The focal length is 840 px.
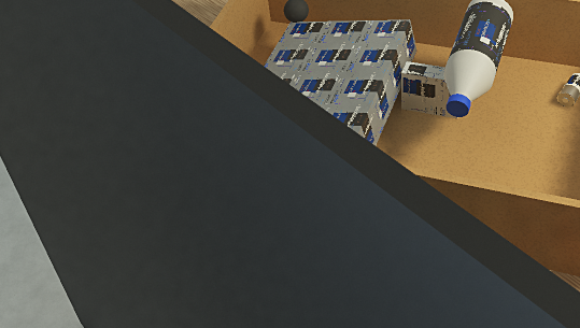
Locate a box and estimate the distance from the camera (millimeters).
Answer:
(424, 89), 1202 millimeters

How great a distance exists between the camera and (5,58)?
1.074 m

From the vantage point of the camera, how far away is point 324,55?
1236mm

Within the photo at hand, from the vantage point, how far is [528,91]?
1244 millimetres

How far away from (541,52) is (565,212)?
1.334 feet

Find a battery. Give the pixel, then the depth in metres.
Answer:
(571, 89), 1.201 metres

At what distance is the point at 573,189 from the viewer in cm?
110.4

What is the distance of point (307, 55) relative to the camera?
1.249 metres

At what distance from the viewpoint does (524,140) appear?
1.176 meters

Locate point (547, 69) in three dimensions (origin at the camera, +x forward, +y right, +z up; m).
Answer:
(1.275, 0.390, 0.144)

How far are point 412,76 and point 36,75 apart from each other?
51.7 cm

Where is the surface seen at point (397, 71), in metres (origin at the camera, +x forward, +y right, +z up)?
(1.207, 0.155, 0.133)

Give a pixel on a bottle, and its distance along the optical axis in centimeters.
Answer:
[477,52], 111.4 centimeters

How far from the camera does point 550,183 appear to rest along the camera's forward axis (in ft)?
3.662

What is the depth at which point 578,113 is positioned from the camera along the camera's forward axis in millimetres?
1202
